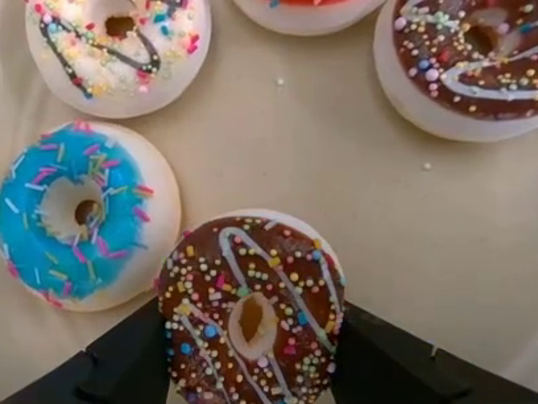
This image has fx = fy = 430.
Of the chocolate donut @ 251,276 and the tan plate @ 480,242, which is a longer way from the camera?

The tan plate

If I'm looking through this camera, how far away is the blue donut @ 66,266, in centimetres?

~10.7 centimetres

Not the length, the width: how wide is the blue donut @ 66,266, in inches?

~1.7 inches

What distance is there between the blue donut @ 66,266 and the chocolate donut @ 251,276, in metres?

~0.048 metres

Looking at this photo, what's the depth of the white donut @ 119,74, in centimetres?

~11.3 centimetres

